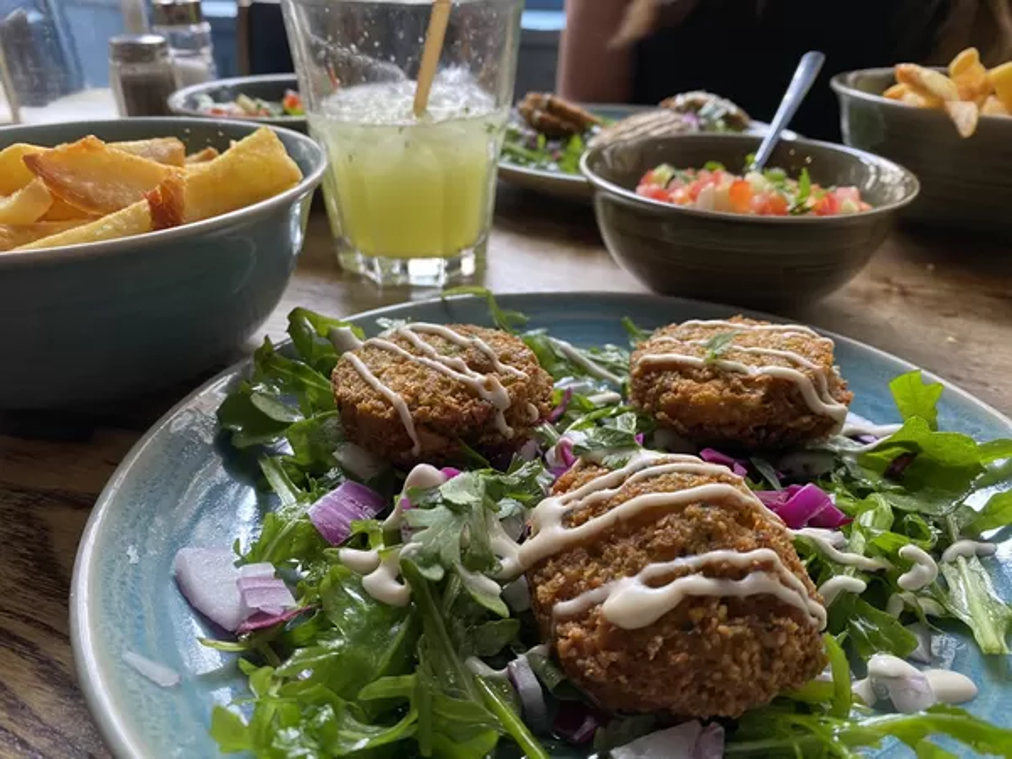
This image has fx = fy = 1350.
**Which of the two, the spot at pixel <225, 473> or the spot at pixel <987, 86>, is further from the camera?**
spot at pixel <987, 86>

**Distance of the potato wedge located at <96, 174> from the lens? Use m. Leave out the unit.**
0.427

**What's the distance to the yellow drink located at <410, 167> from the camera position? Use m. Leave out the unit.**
0.541

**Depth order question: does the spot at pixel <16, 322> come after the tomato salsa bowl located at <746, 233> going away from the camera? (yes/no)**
no

